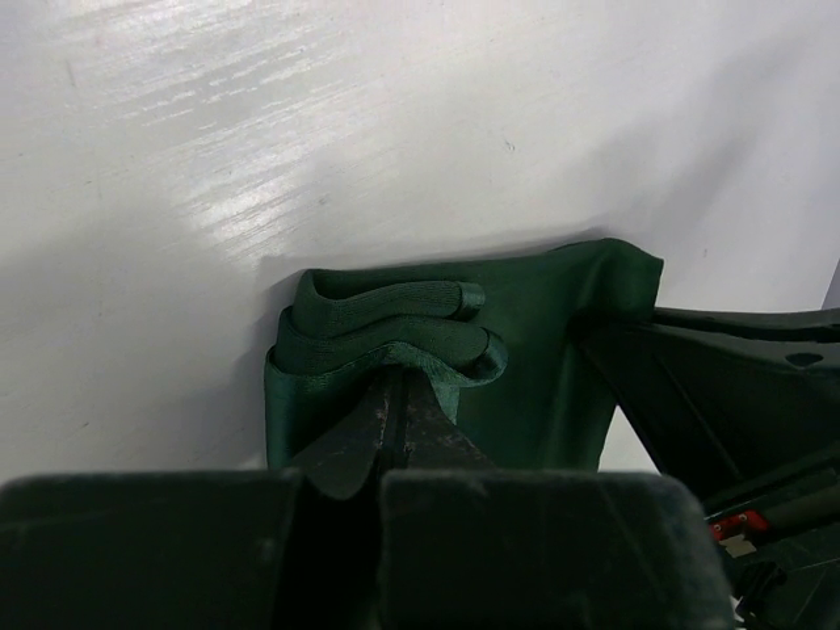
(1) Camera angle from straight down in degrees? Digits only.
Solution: 47
